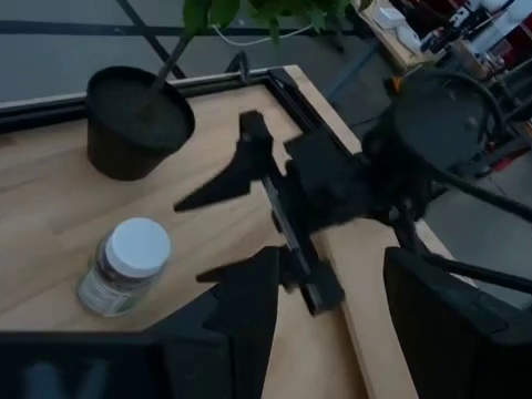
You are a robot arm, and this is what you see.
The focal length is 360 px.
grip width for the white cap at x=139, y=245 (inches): 1.9
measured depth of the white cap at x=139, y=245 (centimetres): 30.4
